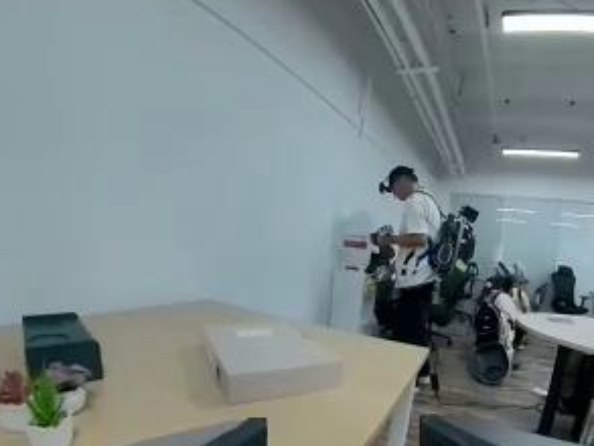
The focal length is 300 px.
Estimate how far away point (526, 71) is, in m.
3.30
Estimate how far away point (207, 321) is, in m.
0.97
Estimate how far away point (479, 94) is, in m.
4.02
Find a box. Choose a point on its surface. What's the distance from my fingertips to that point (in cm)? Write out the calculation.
Where the fingertips would meet: pixel (359, 410), depth ≈ 11.0 cm
Box: pixel (272, 359), depth ≈ 55.1 cm
Ahead = object depth − fingertip depth = 55.1 − 11.0 = 44.1 cm
Right of the fingertips ≈ -13.0 cm
Down from the fingertips ≈ 11.5 cm
Total distance = √(ahead² + right² + down²) = √(44.1² + (-13.0)² + 11.5²) = 47.4 cm
